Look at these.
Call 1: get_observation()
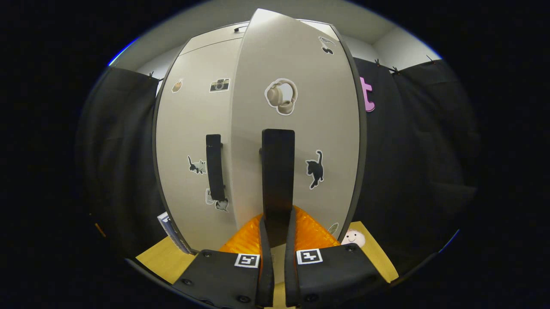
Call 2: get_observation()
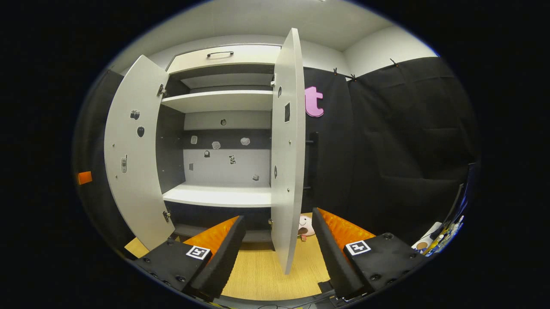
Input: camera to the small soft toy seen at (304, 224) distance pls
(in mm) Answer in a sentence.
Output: I'd estimate 656 mm.
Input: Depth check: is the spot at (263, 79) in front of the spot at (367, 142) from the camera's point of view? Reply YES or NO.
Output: YES
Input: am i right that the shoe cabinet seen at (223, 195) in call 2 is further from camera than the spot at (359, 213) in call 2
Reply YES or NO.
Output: NO
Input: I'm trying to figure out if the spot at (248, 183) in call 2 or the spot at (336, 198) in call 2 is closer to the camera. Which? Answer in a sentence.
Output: I'd say the spot at (248, 183) in call 2.
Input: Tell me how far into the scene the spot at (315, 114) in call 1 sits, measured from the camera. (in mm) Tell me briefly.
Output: Looks like 156 mm.
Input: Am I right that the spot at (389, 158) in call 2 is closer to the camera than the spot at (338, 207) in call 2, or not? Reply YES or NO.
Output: YES
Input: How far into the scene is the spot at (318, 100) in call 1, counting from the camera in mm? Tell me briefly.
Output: Roughly 154 mm.
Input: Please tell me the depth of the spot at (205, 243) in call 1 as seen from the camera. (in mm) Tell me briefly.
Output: About 189 mm.
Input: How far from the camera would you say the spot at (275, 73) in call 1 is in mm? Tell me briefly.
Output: Depth: 141 mm.
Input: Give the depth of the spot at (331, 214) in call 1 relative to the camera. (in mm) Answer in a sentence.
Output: Its depth is about 174 mm.
